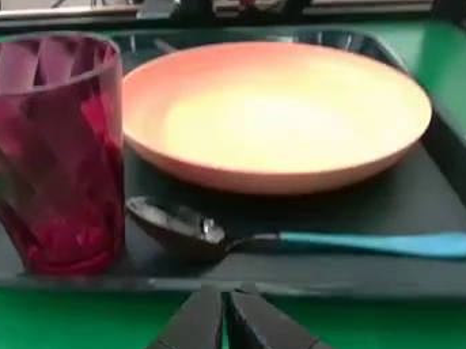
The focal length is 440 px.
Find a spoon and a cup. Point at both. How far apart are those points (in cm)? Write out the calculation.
Spoon: at (186, 232), depth ≈ 26.6 cm
Cup: at (45, 171), depth ≈ 21.4 cm
Gap in the image plane ≈ 7.5 cm
Depth gap = 26.6 - 21.4 = 5.2 cm
Straight-line distance = √(gap in the image plane² + depth gap²) = √(7.5² + 5.2²) = 9.1 cm
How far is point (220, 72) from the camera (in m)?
0.479
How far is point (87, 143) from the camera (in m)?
0.216
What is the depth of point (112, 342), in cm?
23.1
